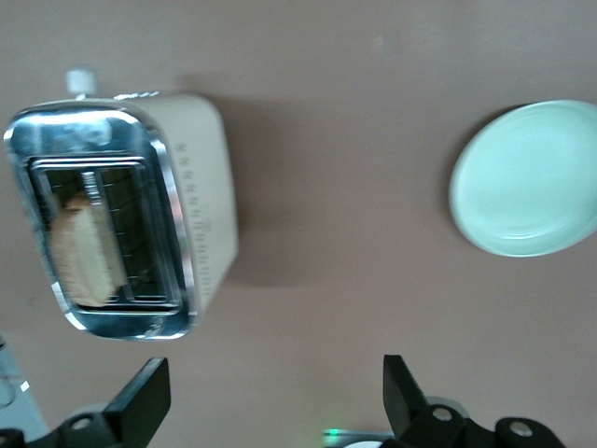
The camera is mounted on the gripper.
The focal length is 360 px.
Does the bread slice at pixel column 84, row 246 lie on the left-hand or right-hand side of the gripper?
left

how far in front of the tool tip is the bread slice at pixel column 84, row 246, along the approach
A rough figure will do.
about 6 inches

